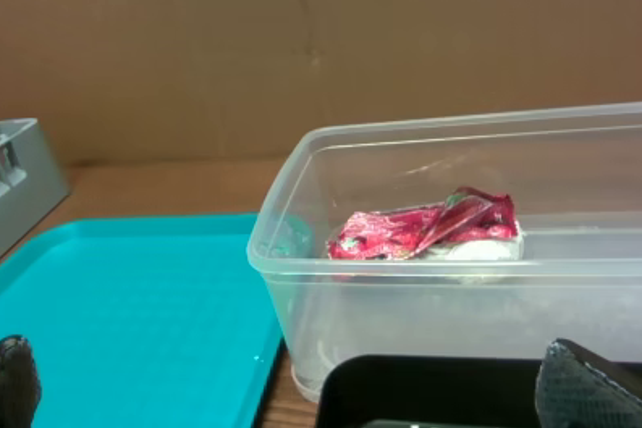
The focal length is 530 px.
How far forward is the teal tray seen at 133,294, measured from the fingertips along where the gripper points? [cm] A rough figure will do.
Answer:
29 cm.
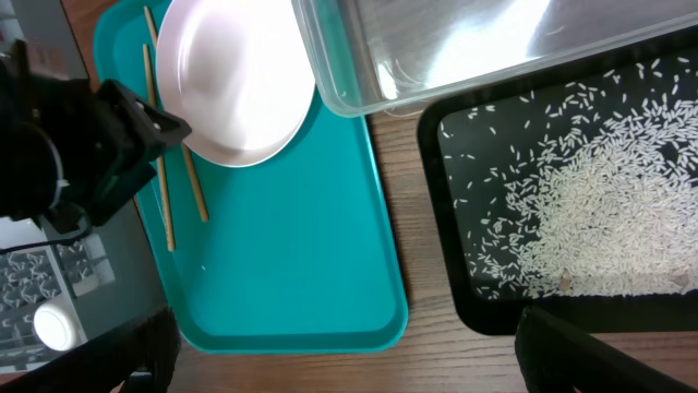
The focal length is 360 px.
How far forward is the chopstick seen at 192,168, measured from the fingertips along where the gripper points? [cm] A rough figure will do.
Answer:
30 cm.
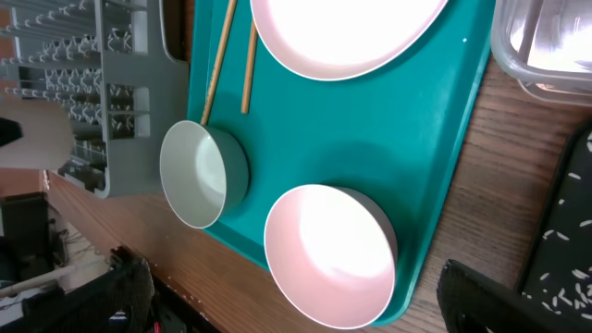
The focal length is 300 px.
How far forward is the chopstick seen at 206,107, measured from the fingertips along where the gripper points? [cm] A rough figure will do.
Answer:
29 cm.
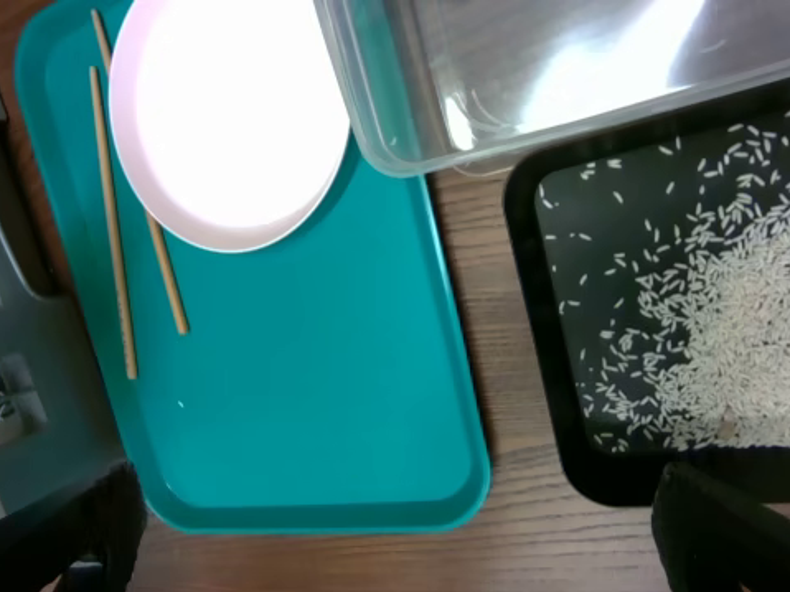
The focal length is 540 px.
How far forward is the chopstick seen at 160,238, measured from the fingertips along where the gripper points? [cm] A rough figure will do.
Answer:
31 cm.
